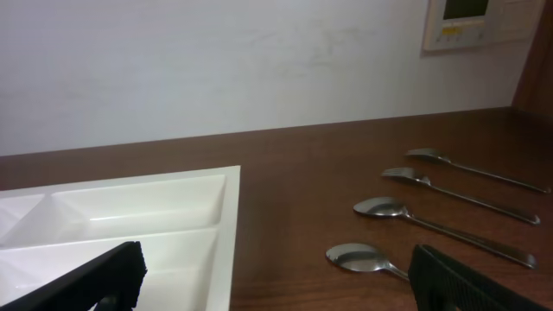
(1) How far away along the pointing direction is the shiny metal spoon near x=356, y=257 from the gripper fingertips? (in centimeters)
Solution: Approx. 16 cm.
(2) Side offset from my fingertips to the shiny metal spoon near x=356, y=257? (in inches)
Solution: 4 in right, roughly.
